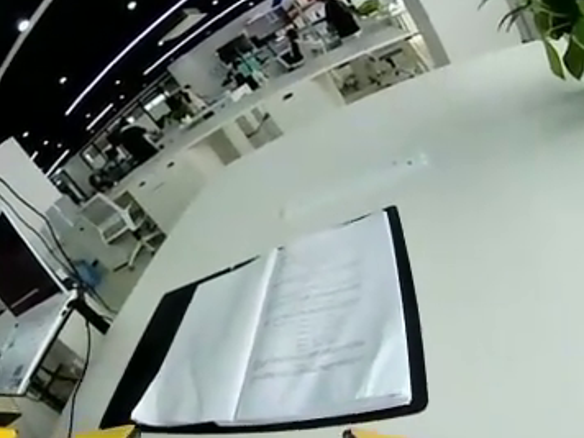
I'd like the distance from the camera to pixel (x=296, y=181). (Unit: centimetres)
80.1
I'd like the distance from the camera to pixel (x=424, y=323). (Unit: centimetres)
31.5
I'd like the distance from the camera to pixel (x=199, y=133). (Unit: centimetres)
301.1
I'd like the distance from the camera to pixel (x=340, y=192). (Unit: centimetres)
63.7
I'd like the distance from the camera to pixel (x=171, y=166). (Unit: centimetres)
275.0
